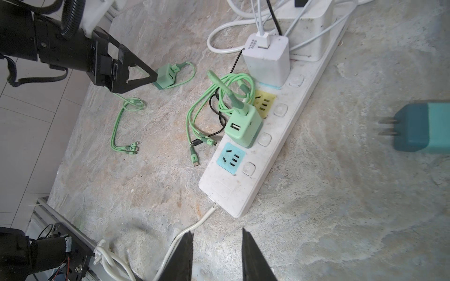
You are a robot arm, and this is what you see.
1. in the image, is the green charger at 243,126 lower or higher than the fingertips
In the image, the green charger at 243,126 appears higher than the fingertips.
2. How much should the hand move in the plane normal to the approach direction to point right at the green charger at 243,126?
Shift 3.2cm right and 3.0cm up.
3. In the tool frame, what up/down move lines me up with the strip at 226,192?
Move 5.8cm down.
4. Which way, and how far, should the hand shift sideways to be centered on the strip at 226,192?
1.6cm right, approximately.
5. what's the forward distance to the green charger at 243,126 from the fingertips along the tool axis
About 11.0cm, forward only.
